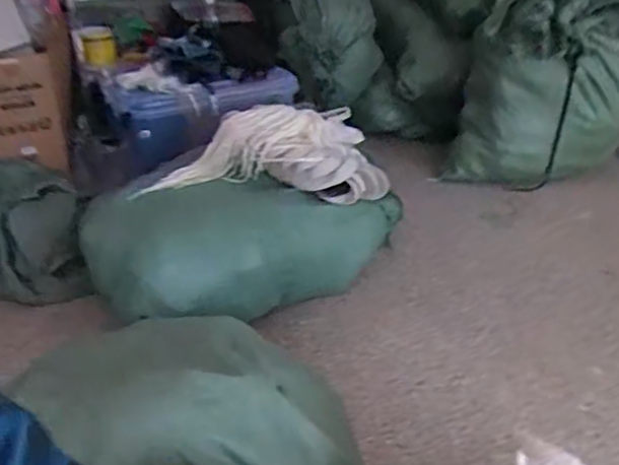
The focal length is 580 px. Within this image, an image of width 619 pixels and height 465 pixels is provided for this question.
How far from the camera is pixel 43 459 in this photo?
1.171 ft

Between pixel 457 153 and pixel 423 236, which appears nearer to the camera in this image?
pixel 423 236

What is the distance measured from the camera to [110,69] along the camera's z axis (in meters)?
2.027

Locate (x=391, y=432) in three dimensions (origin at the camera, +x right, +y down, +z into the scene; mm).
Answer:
(168, 409, 1185)

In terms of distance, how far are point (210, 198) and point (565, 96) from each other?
3.846 ft

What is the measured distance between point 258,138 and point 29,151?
93.7cm

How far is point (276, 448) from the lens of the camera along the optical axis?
74.5 centimetres

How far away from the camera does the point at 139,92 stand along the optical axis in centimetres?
193.6

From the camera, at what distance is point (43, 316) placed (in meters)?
1.558

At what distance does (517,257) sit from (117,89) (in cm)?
145.0

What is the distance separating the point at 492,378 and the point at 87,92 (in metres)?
1.589

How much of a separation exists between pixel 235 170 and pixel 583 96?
1.182 m

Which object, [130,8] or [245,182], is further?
[130,8]

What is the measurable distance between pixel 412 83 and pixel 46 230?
4.612 ft

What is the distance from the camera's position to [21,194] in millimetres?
1710

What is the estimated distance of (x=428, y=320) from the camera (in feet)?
4.794

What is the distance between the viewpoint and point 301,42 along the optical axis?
2.063 m

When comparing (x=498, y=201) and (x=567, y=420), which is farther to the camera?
(x=498, y=201)

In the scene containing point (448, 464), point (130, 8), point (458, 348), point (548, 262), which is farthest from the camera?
point (130, 8)

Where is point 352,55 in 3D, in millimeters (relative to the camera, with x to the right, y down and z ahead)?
(158, -647, 2109)

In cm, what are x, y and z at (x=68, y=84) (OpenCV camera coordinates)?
(-85.3, -52.3, 204.3)

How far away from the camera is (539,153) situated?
192.1 centimetres

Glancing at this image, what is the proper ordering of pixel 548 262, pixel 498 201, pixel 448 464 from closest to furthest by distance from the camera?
pixel 448 464 → pixel 548 262 → pixel 498 201
